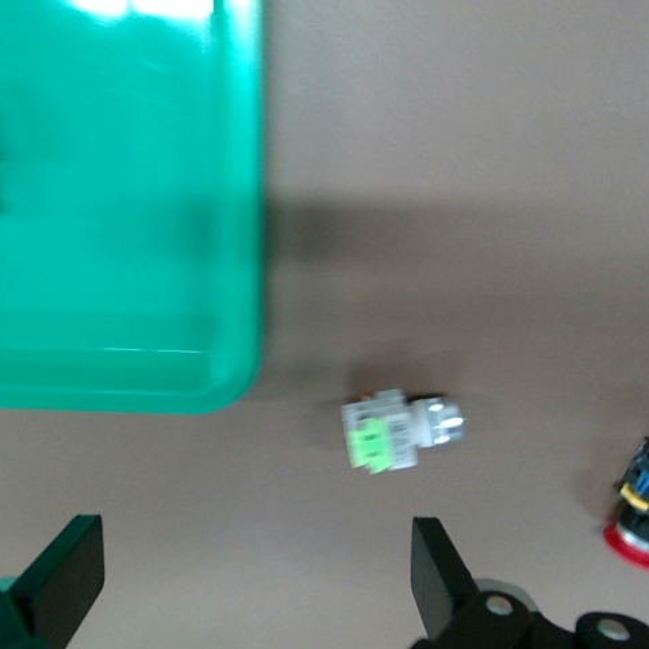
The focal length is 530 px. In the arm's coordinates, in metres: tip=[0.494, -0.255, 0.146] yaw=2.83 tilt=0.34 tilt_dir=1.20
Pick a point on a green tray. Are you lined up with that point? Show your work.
Green tray: pixel (103, 287)
Where the gripper would land: (278, 328)
Error right in the picture ≈ -0.097 m
Error up in the picture ≈ 0.027 m
Picture right, in the arm's axes = (cos(yaw), sin(yaw)) = (cos(2.83), sin(2.83)) = (-0.952, 0.307)
Picture up, in the arm's axes = (-sin(yaw), cos(yaw)) = (-0.307, -0.952)
Move = error right · picture right + error up · picture up = -0.097 · (-0.952, 0.307) + 0.027 · (-0.307, -0.952) = (0.084, -0.055) m
Target = tip + move = (0.494, -0.255) + (0.084, -0.055) = (0.578, -0.310) m
Length of the move = √(0.084² + (-0.055)²) = 0.100 m
Lined up (within 0.02 m)? 0.100 ≥ 0.02, so no
